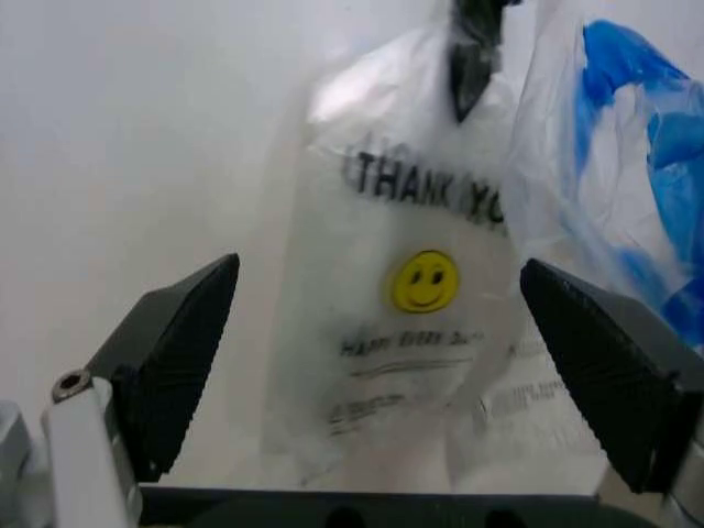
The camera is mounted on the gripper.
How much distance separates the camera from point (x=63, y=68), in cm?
34.0 cm.
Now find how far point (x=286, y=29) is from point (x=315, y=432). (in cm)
About 32.6 cm.
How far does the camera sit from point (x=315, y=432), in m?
It's 0.402 m away.
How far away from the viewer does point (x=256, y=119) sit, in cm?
It's roughly 38.6 cm from the lens.
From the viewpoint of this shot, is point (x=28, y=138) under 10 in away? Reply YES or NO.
NO
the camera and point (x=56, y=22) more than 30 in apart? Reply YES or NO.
NO
